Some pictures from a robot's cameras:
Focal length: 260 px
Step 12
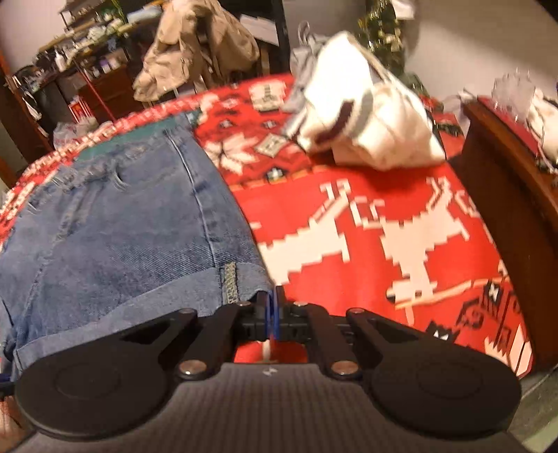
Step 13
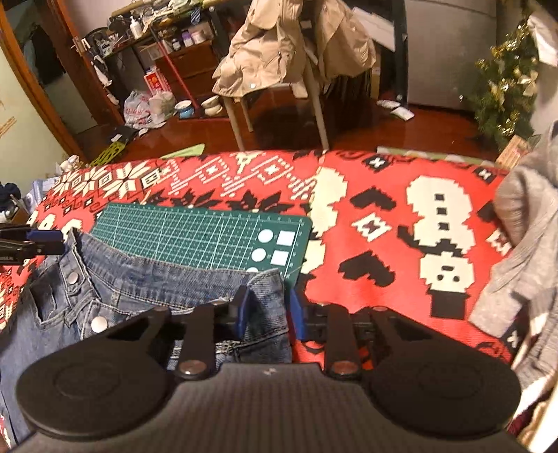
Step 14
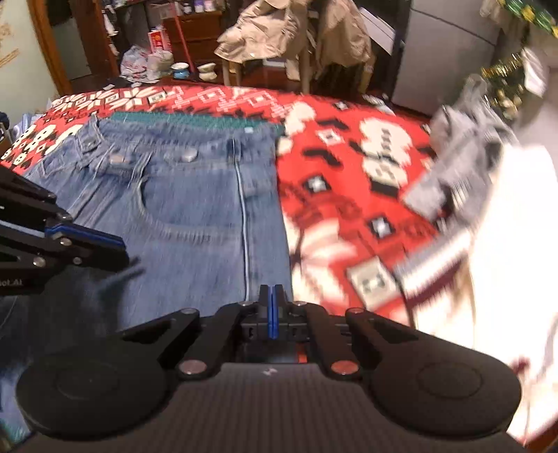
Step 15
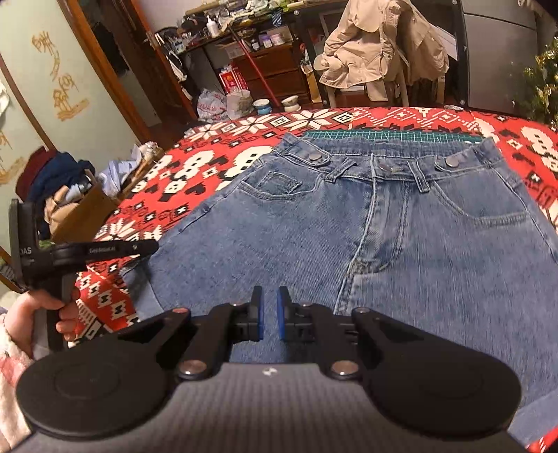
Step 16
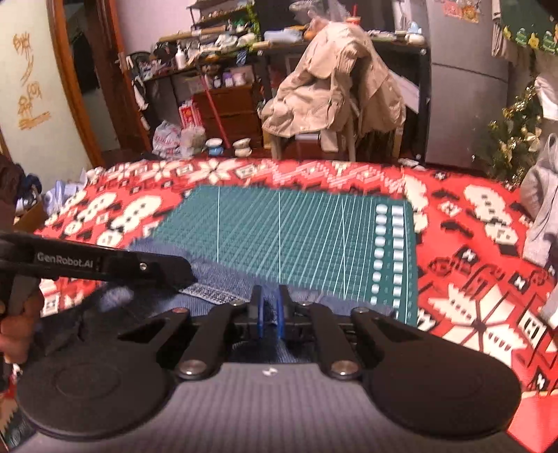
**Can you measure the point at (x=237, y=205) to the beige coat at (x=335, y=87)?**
Around 70.2 cm.

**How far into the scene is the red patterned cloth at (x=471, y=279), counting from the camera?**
Around 17.6 cm.

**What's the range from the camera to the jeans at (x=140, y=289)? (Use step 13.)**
Around 20.7 cm.

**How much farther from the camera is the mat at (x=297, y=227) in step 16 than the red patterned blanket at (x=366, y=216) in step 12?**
6.5 cm.

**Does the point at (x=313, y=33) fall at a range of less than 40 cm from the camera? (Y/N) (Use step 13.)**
N.

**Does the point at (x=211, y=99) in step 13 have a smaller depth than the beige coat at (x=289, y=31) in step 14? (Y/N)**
N.

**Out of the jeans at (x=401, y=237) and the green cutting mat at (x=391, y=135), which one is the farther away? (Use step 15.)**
The green cutting mat.

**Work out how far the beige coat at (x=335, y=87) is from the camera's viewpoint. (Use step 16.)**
Around 78.2 cm.

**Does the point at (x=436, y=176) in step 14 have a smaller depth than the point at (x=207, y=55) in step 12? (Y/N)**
Y.

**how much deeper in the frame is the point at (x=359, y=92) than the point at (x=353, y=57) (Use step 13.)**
Around 49.1 cm.

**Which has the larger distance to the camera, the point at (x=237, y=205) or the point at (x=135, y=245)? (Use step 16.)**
The point at (x=237, y=205).

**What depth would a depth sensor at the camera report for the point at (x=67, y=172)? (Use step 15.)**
Around 106.1 cm.

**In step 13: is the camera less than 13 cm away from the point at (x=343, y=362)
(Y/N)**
Y.

